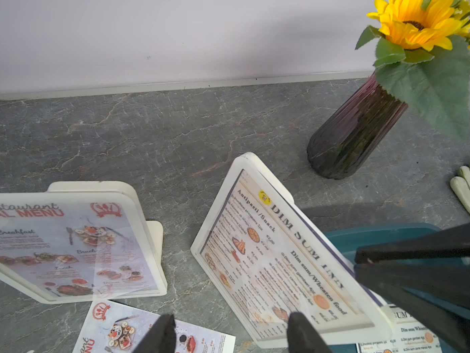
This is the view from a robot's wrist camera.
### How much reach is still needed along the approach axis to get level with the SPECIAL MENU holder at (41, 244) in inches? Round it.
About 4 inches

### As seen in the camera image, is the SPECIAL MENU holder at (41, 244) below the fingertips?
No

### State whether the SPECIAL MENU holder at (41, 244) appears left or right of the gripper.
Left

